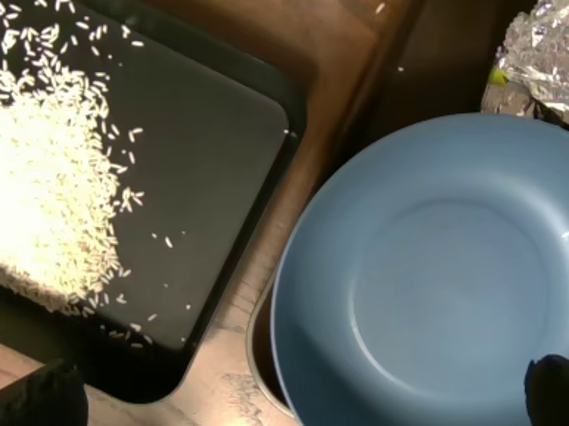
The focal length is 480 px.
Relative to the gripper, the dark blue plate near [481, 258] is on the right.
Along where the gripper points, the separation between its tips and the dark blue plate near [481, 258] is one hundred sixty-seven millimetres.
